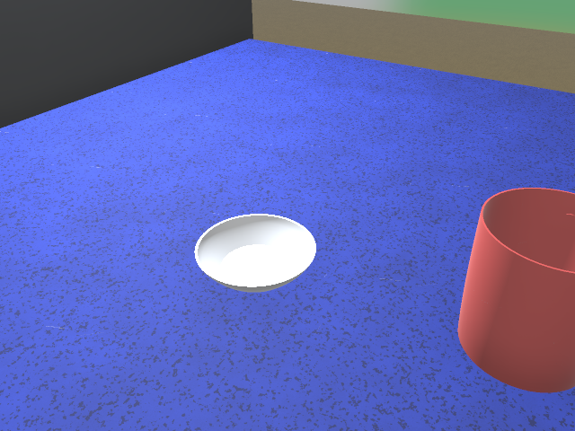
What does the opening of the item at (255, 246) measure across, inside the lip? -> ~88 mm
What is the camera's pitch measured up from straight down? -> ~57°
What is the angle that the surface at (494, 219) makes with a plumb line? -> ~0°
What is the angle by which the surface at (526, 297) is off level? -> ~89°
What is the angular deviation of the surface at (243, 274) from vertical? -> ~90°
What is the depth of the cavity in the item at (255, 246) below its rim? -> ~19 mm
